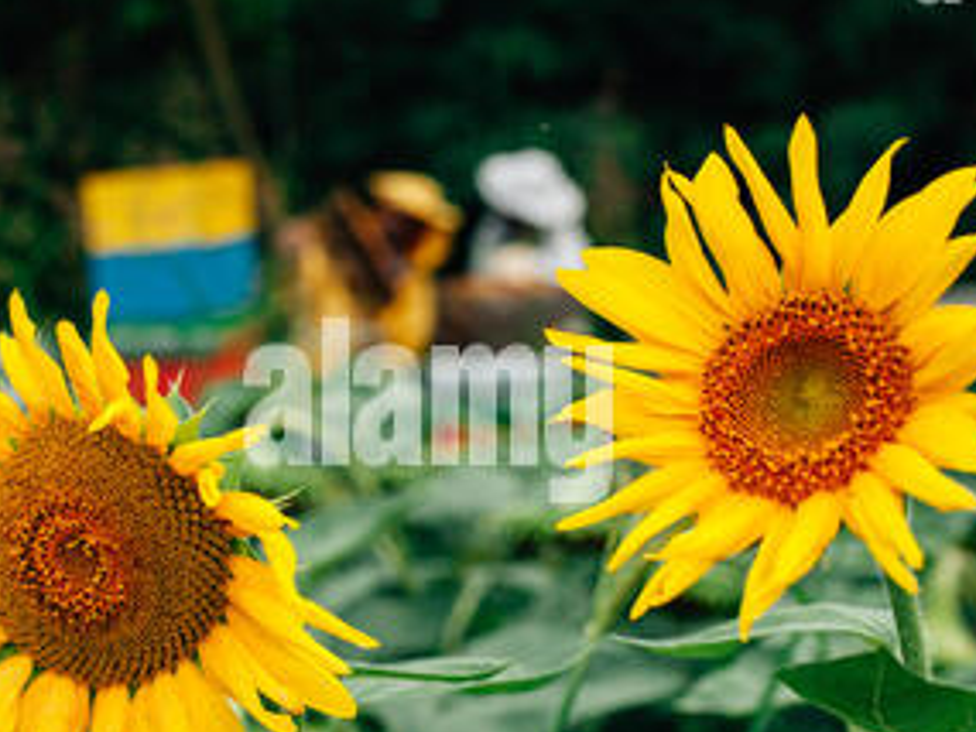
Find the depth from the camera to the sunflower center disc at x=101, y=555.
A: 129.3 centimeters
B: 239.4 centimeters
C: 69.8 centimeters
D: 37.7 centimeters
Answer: C
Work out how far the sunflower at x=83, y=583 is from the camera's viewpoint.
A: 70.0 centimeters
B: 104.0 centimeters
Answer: A
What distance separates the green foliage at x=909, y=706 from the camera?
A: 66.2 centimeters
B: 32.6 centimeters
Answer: A
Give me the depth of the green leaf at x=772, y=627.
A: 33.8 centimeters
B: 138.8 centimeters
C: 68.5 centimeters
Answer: C
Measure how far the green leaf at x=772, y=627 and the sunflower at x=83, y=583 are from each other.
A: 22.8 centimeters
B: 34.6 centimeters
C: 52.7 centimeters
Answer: A
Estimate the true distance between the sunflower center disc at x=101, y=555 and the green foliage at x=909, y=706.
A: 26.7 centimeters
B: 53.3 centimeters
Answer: A
